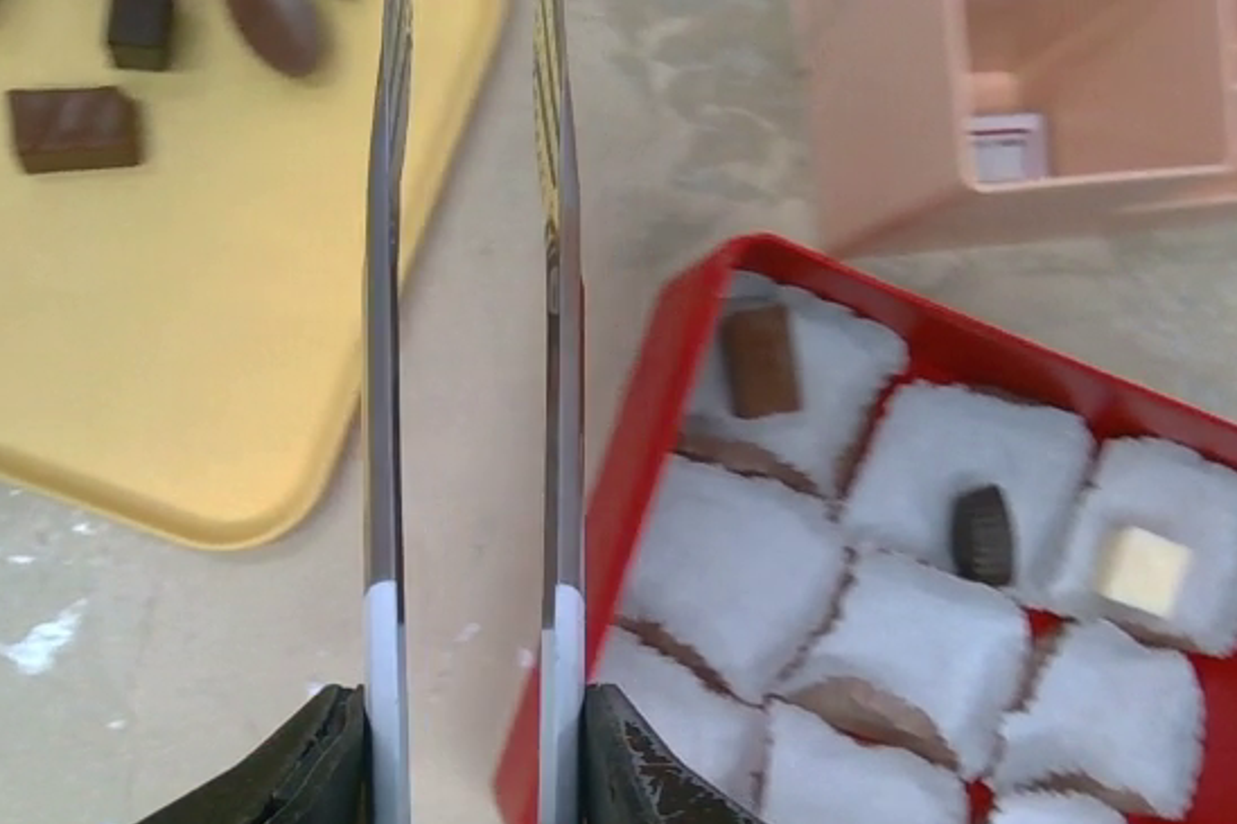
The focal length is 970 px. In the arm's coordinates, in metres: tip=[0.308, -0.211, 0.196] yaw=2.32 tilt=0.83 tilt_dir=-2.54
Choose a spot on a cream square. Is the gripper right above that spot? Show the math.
Cream square: pixel (1147, 570)
Going straight down, the gripper lands at: (417, 611)
Gap right in the image ~ 0.259 m
Gap up in the image ~ 0.013 m
Image right, in the arm's axes = (cos(yaw), sin(yaw)) = (cos(2.32), sin(2.32)) = (-0.681, 0.732)
Image up, in the arm's axes = (-sin(yaw), cos(yaw)) = (-0.732, -0.681)
Move = gap right * image right + gap up * image up = 0.259 * (-0.681, 0.732) + 0.013 * (-0.732, -0.681) = (-0.186, 0.181) m
Target = tip + move = (0.308, -0.211) + (-0.186, 0.181) = (0.122, -0.030) m
Distance to move = sqrt((-0.186)**2 + 0.181**2) = 0.260 m
Lined up (within 0.02 m)? 0.260 >= 0.02, so no
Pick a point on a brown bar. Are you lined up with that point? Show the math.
Brown bar: pixel (759, 360)
Going straight down, the gripper lands at: (417, 611)
Gap right in the image ~ 0.111 m
Gap up in the image ~ 0.083 m
Image right, in the arm's axes = (cos(yaw), sin(yaw)) = (cos(2.32), sin(2.32)) = (-0.681, 0.732)
Image up, in the arm's axes = (-sin(yaw), cos(yaw)) = (-0.732, -0.681)
Move = gap right * image right + gap up * image up = 0.111 * (-0.681, 0.732) + 0.083 * (-0.732, -0.681) = (-0.136, 0.025) m
Target = tip + move = (0.308, -0.211) + (-0.136, 0.025) = (0.172, -0.186) m
Distance to move = sqrt((-0.136)**2 + 0.025**2) = 0.138 m
Lined up (within 0.02 m)? 0.138 >= 0.02, so no
